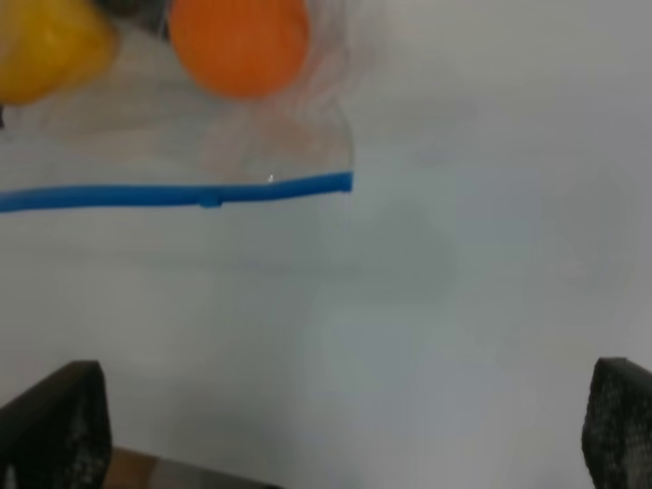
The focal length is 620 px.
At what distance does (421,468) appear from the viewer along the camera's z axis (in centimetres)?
37.2

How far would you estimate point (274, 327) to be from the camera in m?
0.402

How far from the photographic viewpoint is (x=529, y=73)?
14.14 inches

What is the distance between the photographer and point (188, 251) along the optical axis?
1.367ft

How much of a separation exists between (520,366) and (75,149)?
0.327 m

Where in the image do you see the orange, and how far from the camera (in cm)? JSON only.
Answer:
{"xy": [240, 40], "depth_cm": 33.7}

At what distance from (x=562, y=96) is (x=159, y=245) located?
10.61 inches

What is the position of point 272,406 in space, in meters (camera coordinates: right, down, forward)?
(-0.036, 0.104, 0.399)

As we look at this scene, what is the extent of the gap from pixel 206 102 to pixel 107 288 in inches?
5.71

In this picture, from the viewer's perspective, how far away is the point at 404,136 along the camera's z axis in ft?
1.242

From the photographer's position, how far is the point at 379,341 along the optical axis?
1.255 ft

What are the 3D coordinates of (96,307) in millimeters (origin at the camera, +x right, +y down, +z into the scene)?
(-160, 43, 432)

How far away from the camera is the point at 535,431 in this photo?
1.157ft

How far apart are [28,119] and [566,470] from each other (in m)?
0.421

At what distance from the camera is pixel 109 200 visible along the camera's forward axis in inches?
16.97
